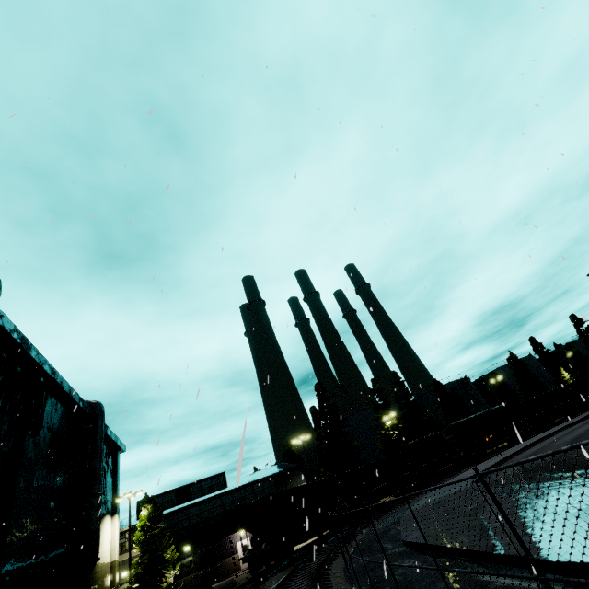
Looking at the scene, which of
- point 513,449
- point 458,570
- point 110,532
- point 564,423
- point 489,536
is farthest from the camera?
point 564,423

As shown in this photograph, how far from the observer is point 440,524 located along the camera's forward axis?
43.1ft

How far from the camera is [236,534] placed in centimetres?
3547

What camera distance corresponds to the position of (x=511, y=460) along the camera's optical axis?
28250 millimetres

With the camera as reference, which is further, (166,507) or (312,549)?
(166,507)

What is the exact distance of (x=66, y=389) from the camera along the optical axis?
21.9 meters

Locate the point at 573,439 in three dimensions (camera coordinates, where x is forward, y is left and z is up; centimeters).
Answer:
(2423, -2298, -1193)

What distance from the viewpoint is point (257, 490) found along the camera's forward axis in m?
37.2

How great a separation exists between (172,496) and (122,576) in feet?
27.2

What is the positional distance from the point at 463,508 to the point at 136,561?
30163mm

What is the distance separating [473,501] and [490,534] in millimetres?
7541

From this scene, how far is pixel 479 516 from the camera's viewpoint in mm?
11523

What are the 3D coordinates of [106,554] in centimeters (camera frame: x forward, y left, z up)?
(2752, 1758, -2429)

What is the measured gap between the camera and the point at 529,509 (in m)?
9.77

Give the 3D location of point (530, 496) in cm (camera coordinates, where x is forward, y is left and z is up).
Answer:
(1128, -904, -774)

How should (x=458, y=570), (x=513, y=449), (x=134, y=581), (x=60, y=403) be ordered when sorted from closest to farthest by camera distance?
(x=458, y=570) → (x=60, y=403) → (x=134, y=581) → (x=513, y=449)

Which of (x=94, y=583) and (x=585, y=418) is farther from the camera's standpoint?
(x=585, y=418)

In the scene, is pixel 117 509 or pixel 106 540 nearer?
pixel 106 540

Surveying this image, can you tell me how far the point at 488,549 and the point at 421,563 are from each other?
2.93m

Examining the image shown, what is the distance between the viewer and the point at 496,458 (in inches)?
1283

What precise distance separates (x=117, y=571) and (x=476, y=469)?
39461 millimetres

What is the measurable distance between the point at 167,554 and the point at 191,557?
4.23 metres

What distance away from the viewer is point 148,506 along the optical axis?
31375 mm
